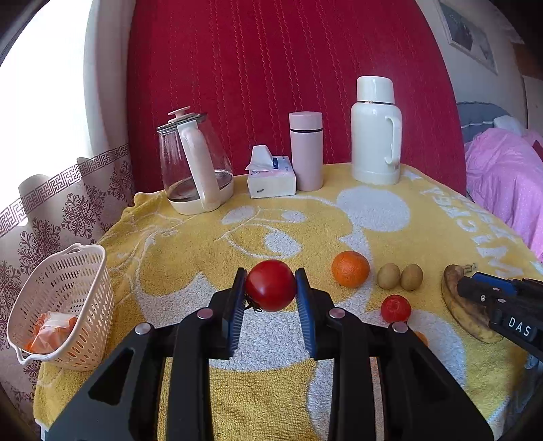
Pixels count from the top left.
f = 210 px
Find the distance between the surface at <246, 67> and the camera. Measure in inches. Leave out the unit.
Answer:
26.6
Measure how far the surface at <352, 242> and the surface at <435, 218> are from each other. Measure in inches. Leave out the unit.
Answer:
6.9
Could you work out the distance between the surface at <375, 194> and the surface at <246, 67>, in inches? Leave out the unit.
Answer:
28.4
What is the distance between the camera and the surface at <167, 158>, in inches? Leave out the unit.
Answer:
13.9
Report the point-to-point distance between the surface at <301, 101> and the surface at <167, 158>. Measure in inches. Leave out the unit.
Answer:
24.0
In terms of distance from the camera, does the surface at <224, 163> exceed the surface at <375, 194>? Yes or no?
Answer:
yes
